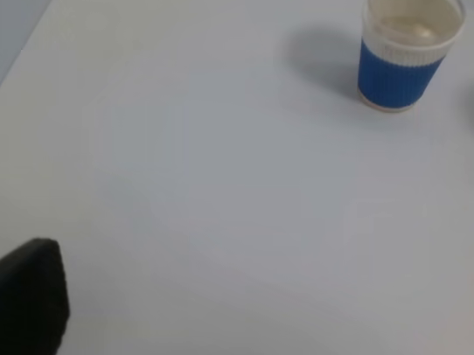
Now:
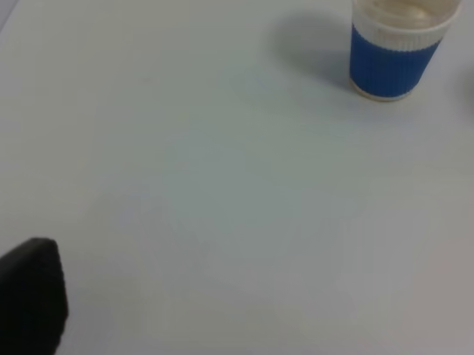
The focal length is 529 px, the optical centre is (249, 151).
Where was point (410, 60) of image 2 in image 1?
[415, 75]
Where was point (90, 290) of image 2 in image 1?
[111, 275]
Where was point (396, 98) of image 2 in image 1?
[401, 109]
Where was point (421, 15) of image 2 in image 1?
[426, 33]
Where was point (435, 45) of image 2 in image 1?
[438, 62]
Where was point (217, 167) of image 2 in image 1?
[230, 167]
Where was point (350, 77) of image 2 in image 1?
[358, 88]
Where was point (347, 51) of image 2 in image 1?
[356, 64]
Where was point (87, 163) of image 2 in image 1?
[110, 158]
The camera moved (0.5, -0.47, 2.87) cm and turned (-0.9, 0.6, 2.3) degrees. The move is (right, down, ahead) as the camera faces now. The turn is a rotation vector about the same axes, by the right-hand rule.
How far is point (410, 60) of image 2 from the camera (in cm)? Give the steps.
Same point in image 1: (415, 75)
Lens distortion: small
Corrected for the turn = (415, 75) rotated by (0.9, -0.6, -2.3) degrees = (406, 60)
Disparity in x = 406 - 410 = -4 px, too small to triangulate
Depth ≈ 37.4 cm
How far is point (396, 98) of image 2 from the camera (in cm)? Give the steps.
Same point in image 1: (401, 109)
Lens distortion: small
Corrected for the turn = (401, 109) rotated by (0.9, -0.6, -2.3) degrees = (393, 95)
Disparity in x = 393 - 396 = -3 px, too small to triangulate
Depth ≈ 42.2 cm
